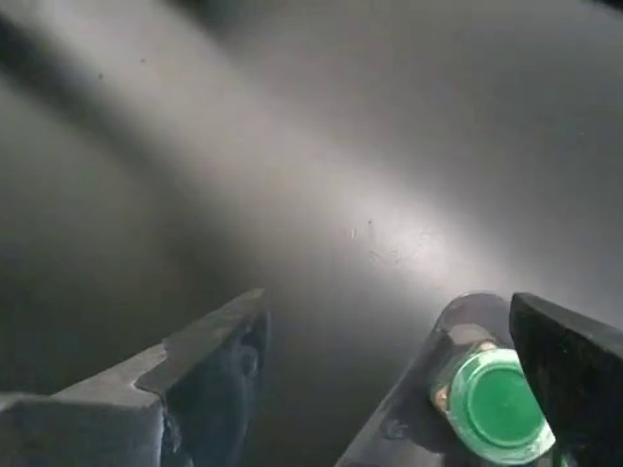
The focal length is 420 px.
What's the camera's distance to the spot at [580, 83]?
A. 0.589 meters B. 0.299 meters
B. 0.299 meters
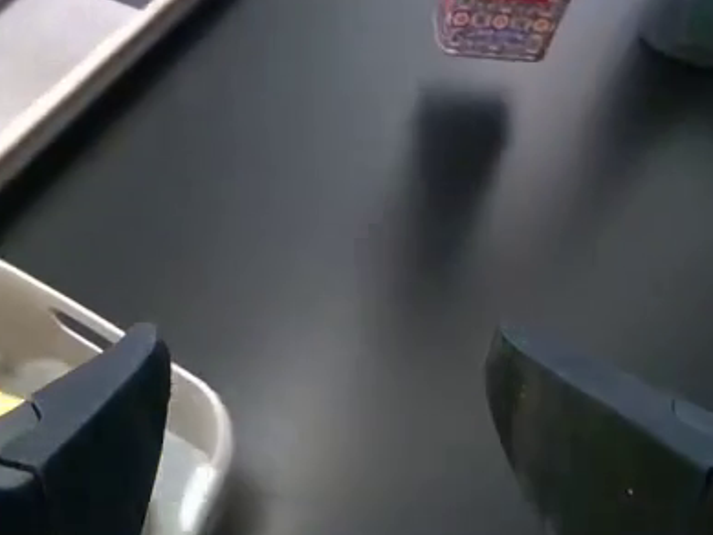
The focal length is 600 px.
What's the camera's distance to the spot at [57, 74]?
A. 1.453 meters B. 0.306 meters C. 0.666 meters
A. 1.453 meters
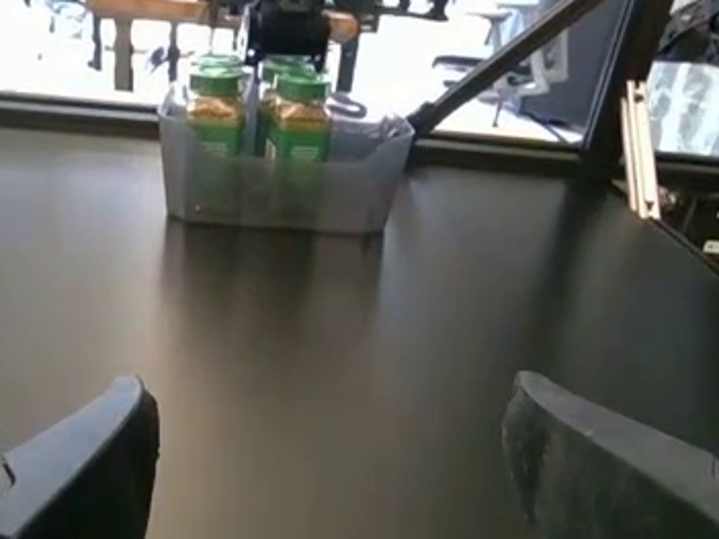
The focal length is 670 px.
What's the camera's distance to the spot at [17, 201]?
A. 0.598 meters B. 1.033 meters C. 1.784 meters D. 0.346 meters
A. 0.598 meters
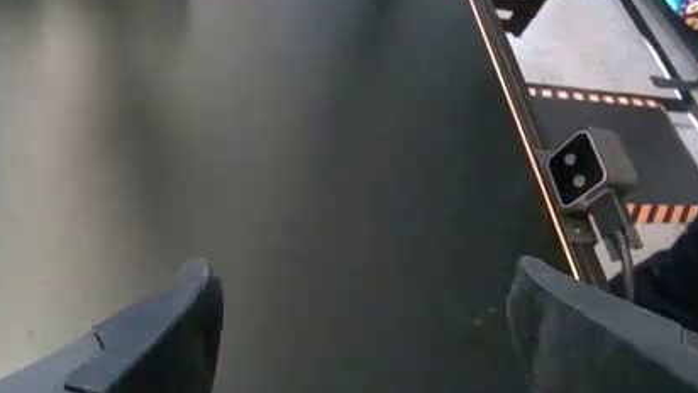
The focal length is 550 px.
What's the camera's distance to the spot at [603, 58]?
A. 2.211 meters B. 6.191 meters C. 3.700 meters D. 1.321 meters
A. 2.211 meters
